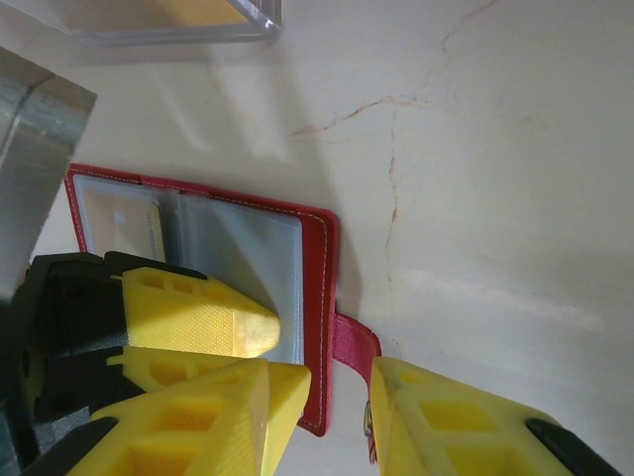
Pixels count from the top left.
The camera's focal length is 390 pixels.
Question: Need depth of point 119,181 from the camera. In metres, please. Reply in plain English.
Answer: 0.184 m from the camera.

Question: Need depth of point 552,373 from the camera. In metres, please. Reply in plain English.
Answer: 0.115 m from the camera.

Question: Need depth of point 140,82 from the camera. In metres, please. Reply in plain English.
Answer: 0.162 m from the camera.

